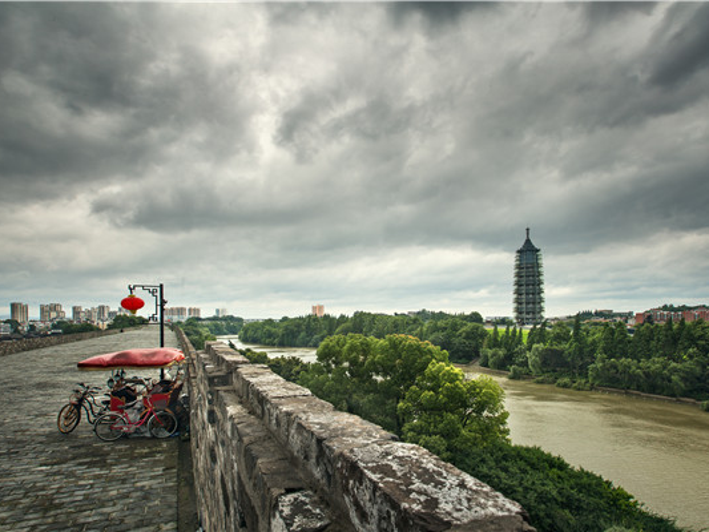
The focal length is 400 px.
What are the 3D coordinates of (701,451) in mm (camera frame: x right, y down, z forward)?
(20134, 10787, 23109)

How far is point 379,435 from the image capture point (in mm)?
2200

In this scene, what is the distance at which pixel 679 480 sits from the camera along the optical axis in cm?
1889

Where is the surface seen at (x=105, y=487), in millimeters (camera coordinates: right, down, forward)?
(-3552, 3176, 5837)

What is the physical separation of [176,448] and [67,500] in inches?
91.8

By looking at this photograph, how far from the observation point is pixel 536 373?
51.6 m

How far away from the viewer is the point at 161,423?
8.18m

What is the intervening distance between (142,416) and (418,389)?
1650 cm

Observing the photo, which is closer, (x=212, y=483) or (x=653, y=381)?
(x=212, y=483)

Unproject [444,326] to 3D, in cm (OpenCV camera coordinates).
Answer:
(1695, 1141, 7523)

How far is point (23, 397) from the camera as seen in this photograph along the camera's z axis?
11358 mm

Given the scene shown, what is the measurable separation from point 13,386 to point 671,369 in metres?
49.7

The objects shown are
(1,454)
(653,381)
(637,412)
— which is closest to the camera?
(1,454)

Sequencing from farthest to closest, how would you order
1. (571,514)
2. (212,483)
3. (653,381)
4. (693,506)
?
(653,381)
(693,506)
(571,514)
(212,483)

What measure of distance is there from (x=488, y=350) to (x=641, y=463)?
39.3m

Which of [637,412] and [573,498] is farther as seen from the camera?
[637,412]

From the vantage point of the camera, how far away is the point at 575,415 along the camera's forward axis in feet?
103

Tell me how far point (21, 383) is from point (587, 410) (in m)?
37.3

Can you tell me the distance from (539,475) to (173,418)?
41.1 ft

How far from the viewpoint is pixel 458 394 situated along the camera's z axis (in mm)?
20814

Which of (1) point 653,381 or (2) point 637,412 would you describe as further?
(1) point 653,381

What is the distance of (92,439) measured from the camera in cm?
785

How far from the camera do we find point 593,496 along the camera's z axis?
530 inches
